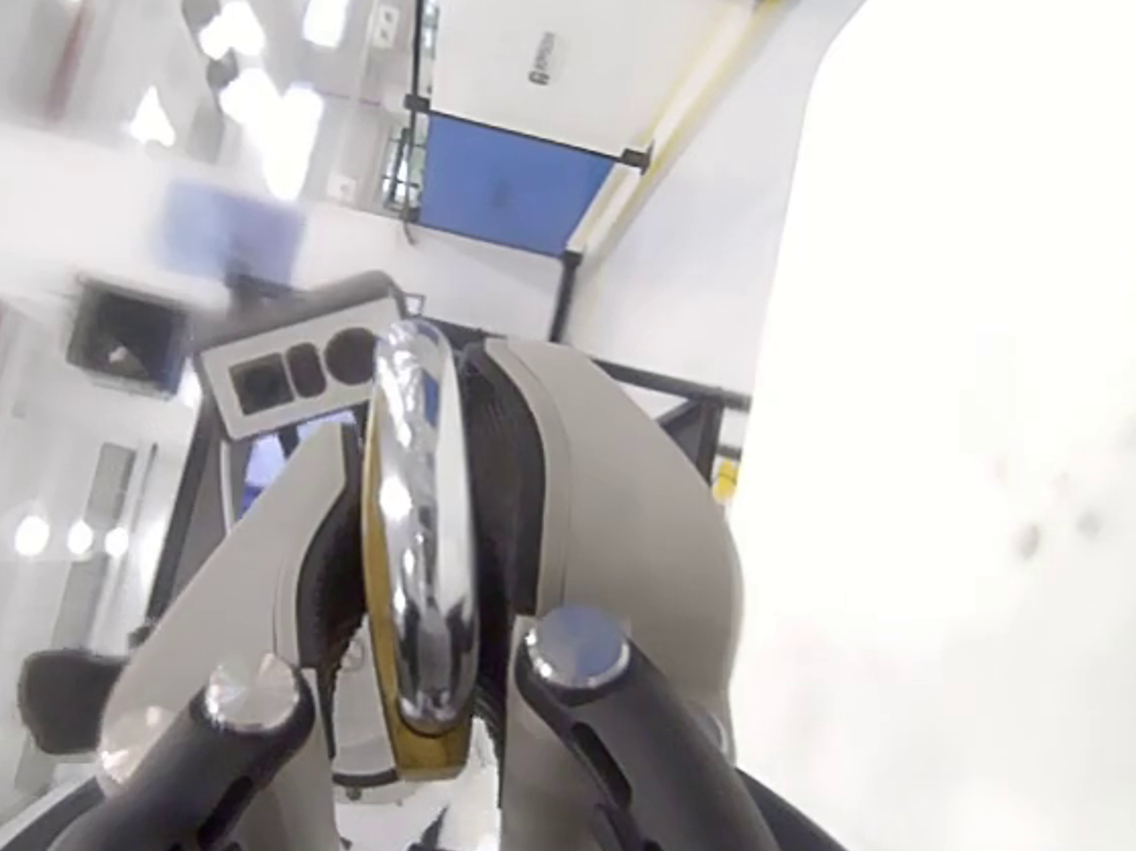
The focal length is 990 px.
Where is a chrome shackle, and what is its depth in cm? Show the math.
Location: (416, 556)
Opposite edges: (363, 551), (475, 545)
Apparent size = √((475 - 363)² + (551 - 545)²) = 112 px
True size ≈ 1.2 cm
Depth = focal length × true size / apparent size = 990 × 1.2 / 112 = 10.6 cm
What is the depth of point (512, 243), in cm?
512.3
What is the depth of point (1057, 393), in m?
0.29
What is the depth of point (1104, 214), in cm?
28.9
